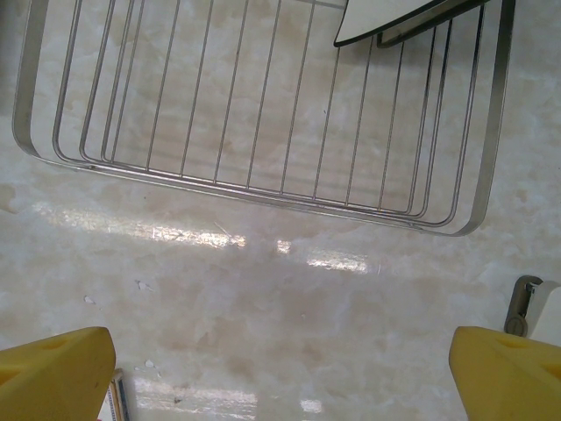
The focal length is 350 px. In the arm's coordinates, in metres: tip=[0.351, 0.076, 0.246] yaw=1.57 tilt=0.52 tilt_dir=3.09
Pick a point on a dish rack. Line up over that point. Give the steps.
Dish rack: at (230, 98)
Where the gripper would land: (272, 269)
Offset right in the image ≈ -0.040 m
Offset up in the image ≈ 0.164 m
Image right, in the arm's axes = (cos(yaw), sin(yaw)) = (cos(1.57), sin(1.57)) = (0.001, 1.000)
Image up, in the arm's axes = (-sin(yaw), cos(yaw)) = (-1.000, 0.001)
Move = offset right × image right + offset up × image up = -0.040 × (0.001, 1.000) + 0.164 × (-1.000, 0.001) = (-0.164, -0.040) m
Target = tip + move = (0.351, 0.076) + (-0.164, -0.040) = (0.187, 0.036) m
Distance to move = √((-0.164)² + (-0.040)²) = 0.169 m
Lined up to begin with (within 0.02 m)? 0.169 ≥ 0.02, so no
